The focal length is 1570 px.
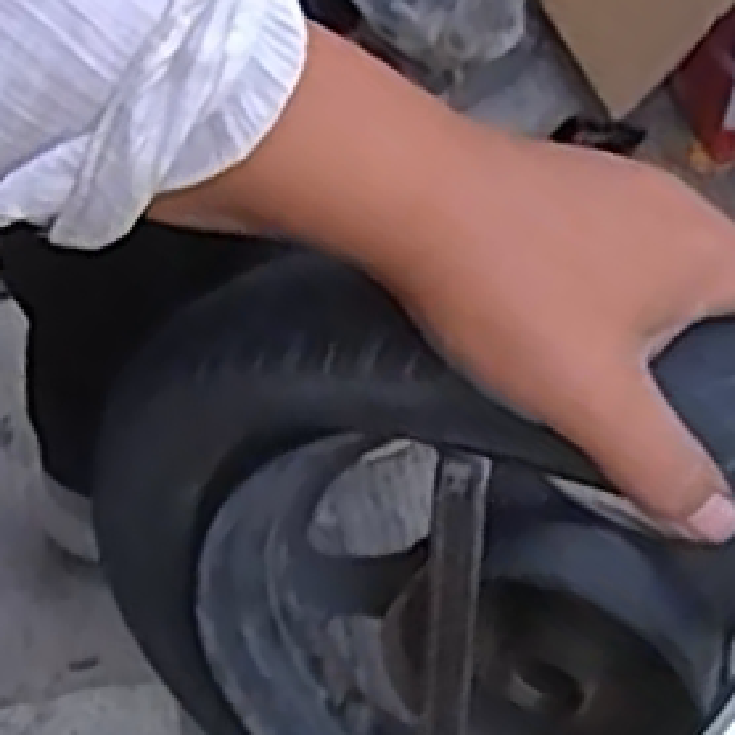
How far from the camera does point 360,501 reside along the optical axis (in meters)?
0.80

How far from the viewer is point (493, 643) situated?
1.855ft

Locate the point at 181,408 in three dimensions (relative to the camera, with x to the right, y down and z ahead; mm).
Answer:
(-61, 13, 509)

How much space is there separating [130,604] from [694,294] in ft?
0.95

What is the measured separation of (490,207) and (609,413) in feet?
0.19

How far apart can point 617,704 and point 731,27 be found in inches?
16.45

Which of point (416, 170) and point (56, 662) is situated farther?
point (56, 662)

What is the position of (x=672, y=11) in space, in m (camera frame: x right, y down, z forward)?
(0.158, -0.184, 0.836)

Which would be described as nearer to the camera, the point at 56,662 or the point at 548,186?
the point at 548,186

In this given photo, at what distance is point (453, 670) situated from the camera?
1.835 ft

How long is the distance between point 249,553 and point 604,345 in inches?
9.51

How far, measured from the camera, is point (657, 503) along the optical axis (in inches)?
15.88

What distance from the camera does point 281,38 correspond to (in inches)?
13.88

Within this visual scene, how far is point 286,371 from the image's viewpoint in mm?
466

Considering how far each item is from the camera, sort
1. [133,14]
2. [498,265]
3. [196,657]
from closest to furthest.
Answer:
[133,14], [498,265], [196,657]

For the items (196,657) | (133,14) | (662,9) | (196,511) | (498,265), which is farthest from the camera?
(662,9)

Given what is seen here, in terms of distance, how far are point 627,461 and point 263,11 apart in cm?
14.2

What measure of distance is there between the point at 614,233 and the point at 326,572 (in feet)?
0.86

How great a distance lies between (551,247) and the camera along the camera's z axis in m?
0.39

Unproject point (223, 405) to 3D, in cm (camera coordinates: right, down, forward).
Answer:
(-4.5, 1.2, 49.3)

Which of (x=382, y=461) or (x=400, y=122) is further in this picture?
(x=382, y=461)

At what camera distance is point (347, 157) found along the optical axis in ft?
1.27

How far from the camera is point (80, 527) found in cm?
75.4
